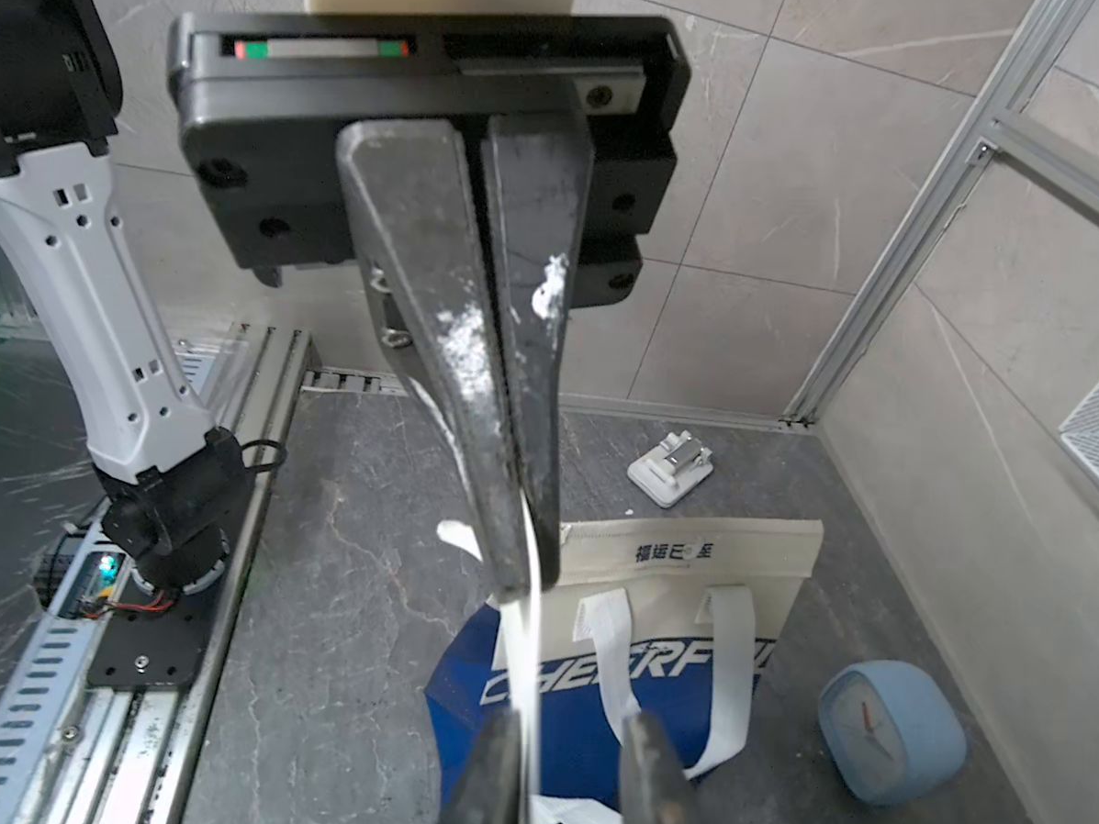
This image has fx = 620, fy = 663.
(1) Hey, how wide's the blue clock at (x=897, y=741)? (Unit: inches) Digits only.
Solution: 4.2
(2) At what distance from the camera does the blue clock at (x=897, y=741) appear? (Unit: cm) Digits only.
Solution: 48.5
